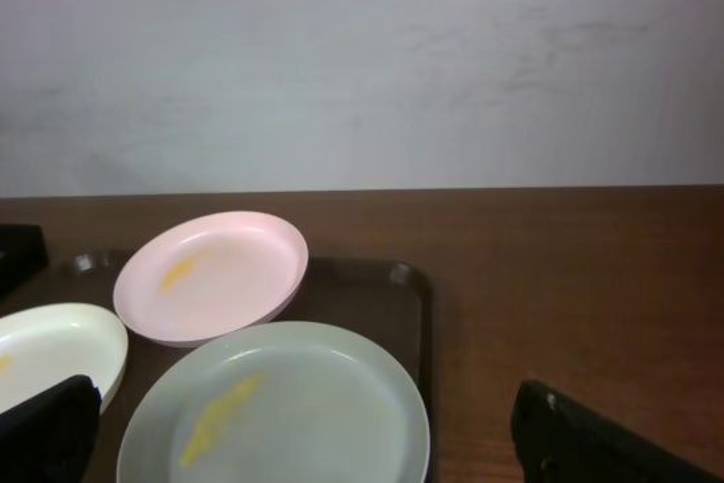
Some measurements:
Measured left/right from the fingertips, the dark tray located at (362, 295) sits 2 inches to the right.
Horizontally, the white plate located at (287, 404) is offset from the gripper to the left.
The camera sees the dark tray located at (362, 295) at a depth of 16 inches.
